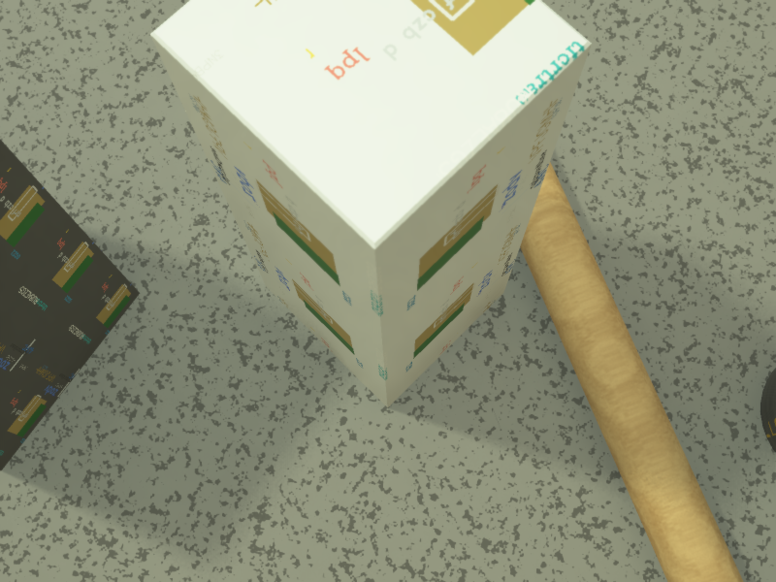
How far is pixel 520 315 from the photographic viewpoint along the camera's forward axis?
0.420 metres

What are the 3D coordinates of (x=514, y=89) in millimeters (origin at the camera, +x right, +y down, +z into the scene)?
(27, -43, 223)

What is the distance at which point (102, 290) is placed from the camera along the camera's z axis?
390mm

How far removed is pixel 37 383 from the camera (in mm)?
387

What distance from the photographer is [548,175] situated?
16.17 inches

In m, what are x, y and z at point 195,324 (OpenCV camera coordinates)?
(-0.077, 0.013, 0.421)

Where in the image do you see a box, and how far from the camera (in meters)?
(377, 155), 0.219 meters

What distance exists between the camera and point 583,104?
444 mm

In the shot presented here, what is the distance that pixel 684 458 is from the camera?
38.4cm

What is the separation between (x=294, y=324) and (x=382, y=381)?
0.070 m

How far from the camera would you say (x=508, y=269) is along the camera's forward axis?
0.383m

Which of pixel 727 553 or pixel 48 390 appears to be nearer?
pixel 727 553

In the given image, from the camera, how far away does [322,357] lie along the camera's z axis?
0.416m

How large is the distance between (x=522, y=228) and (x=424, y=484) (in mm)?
118

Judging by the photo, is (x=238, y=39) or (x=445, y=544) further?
(x=445, y=544)

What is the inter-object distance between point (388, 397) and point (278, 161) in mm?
181

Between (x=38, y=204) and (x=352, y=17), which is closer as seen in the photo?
(x=352, y=17)

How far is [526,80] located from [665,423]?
7.91 inches
